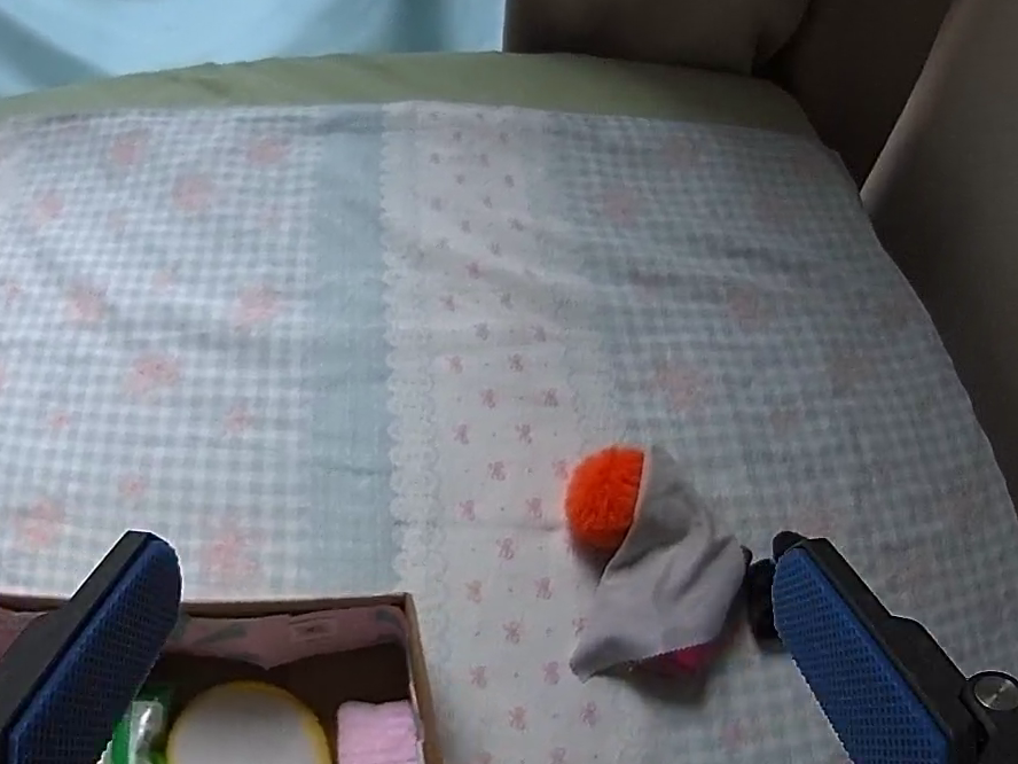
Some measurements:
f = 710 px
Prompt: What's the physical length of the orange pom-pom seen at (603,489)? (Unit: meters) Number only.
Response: 0.071

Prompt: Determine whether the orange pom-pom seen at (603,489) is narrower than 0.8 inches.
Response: No.

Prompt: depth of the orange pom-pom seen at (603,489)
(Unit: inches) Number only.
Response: 18.3

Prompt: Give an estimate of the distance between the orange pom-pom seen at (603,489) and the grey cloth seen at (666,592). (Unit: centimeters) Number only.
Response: 8.3

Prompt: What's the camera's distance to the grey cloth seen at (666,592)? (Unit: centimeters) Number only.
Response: 43.4

